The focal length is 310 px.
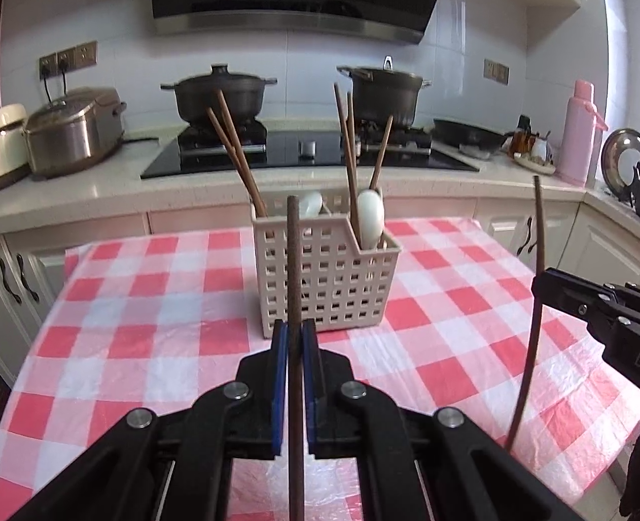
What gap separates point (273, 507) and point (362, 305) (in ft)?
0.74

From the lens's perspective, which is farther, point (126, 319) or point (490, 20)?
point (490, 20)

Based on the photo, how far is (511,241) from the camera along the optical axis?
828 mm

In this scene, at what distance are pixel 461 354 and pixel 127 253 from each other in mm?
538

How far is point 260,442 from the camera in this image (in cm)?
6.2

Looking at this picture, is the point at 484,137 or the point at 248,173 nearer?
the point at 248,173

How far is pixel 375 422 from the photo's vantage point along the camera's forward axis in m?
0.07

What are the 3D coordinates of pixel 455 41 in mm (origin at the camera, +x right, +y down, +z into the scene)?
(594, -911, 995)

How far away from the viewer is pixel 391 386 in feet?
0.96

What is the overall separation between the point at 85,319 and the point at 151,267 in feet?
0.47

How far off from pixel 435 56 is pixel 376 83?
22.84 inches

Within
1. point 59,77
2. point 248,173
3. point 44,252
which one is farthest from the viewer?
point 59,77

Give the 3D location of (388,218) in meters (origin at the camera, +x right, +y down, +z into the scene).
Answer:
(0.144, -0.087, 0.642)

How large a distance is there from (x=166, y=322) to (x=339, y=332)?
210 millimetres

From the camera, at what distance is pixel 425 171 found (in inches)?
25.58

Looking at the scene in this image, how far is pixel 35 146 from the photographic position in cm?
49.2

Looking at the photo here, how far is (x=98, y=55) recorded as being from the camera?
692 millimetres

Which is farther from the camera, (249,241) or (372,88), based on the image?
(372,88)

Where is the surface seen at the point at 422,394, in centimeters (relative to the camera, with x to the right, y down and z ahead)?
(10.6, 13.5, 28.5)

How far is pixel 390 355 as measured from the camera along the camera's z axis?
331 mm

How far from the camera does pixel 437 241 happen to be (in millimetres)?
573

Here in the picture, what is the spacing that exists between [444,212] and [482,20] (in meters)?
1.10

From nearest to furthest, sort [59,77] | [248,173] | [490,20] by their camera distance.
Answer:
[248,173] < [59,77] < [490,20]
